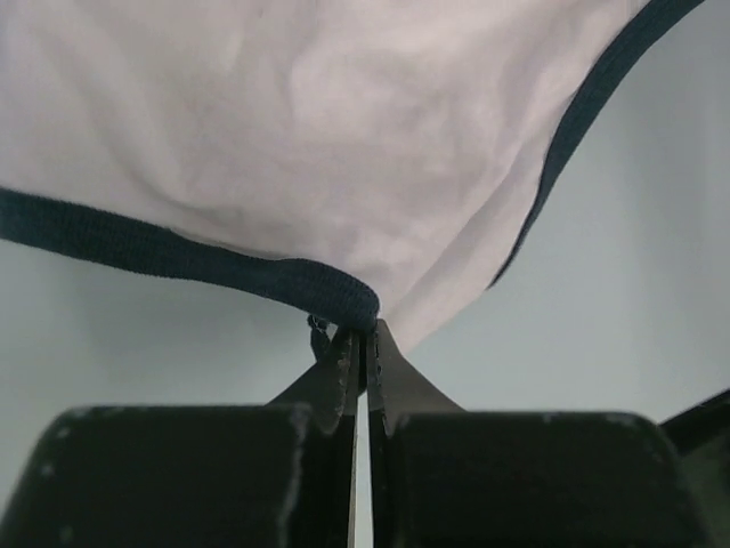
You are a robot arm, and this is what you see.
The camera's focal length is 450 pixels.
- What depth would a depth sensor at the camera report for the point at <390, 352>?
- 11.0 centimeters.
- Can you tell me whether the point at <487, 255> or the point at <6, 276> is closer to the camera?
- The point at <6, 276>.
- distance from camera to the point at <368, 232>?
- 18.3 centimeters.
